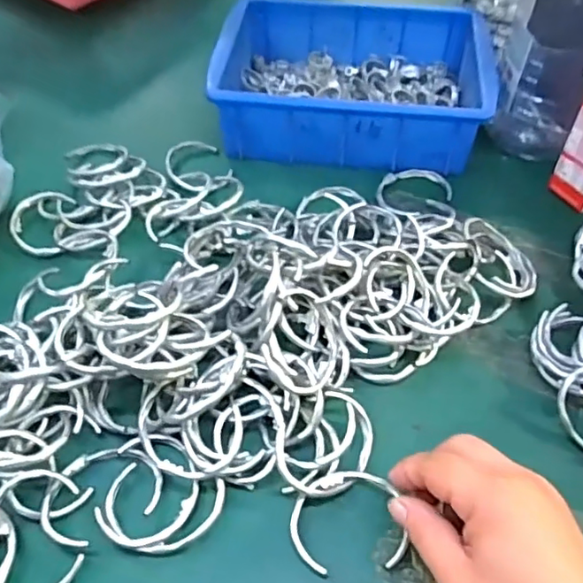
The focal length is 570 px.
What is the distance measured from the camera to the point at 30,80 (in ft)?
2.01

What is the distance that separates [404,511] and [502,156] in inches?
14.40

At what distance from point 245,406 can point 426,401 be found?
0.12m

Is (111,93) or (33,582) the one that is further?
(111,93)

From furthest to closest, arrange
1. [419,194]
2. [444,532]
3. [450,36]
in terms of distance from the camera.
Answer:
[450,36] > [419,194] > [444,532]

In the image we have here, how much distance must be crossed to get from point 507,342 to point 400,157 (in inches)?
7.68

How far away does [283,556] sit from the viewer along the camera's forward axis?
320 mm

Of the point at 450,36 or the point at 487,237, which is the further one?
the point at 450,36

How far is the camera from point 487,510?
25.3 centimetres

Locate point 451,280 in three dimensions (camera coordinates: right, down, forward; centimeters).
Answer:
(11.7, -0.8, 41.7)

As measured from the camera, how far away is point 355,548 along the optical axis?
0.32 metres

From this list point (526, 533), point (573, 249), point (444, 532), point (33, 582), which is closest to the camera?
point (526, 533)

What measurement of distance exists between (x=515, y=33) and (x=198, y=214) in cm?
30.6

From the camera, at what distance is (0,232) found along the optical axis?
0.48m

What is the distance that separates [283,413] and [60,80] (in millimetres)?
472

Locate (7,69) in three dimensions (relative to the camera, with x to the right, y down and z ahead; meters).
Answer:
(-0.303, -0.237, 0.613)

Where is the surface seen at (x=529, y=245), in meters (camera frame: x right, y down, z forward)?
(0.194, -0.037, 0.463)

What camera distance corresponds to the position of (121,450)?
350 millimetres

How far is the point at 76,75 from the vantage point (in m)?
0.62

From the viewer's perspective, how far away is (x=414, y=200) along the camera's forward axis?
19.36 inches

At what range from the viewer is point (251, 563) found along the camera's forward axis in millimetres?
319

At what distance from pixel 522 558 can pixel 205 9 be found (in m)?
0.69

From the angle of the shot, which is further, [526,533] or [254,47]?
[254,47]
